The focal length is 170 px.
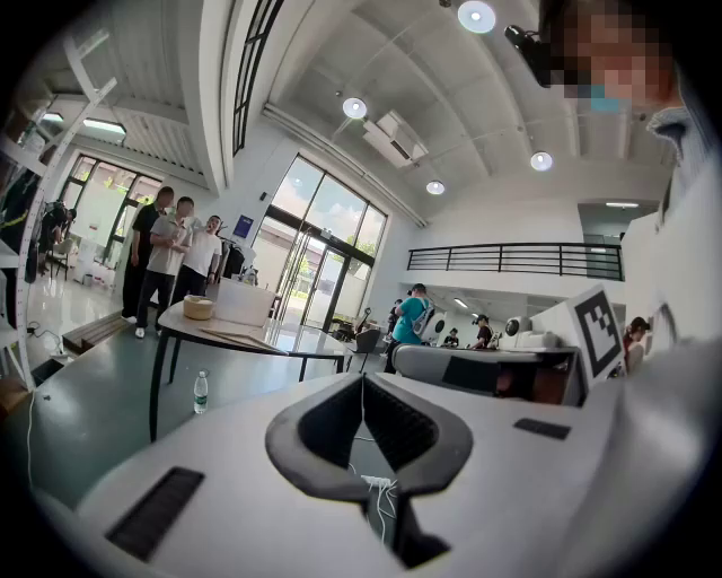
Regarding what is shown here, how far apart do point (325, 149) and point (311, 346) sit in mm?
4929

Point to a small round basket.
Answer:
(199, 306)

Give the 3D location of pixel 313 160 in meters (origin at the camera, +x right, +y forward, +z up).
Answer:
(-1.312, 4.123, 3.631)

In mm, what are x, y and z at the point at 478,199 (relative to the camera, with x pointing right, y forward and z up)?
(3827, 4402, 2817)

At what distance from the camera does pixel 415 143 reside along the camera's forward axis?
3.412 meters

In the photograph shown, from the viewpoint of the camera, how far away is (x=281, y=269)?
4.006 meters

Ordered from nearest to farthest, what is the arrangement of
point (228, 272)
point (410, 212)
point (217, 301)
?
point (217, 301)
point (228, 272)
point (410, 212)

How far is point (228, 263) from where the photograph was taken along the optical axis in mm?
2847

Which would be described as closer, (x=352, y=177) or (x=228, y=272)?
(x=228, y=272)

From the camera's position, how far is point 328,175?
14.835ft

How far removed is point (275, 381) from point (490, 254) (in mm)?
5570

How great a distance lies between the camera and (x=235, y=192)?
2.955 m

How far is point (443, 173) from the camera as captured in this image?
4689 mm

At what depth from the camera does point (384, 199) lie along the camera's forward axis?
5.362 m

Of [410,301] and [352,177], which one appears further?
[352,177]

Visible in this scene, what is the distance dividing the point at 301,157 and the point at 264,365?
5.164 meters

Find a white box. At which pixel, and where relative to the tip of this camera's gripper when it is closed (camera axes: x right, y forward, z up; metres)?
[244, 303], offset (-0.720, 0.827, -0.045)

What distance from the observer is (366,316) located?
409.2 cm

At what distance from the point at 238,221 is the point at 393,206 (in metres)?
4.825
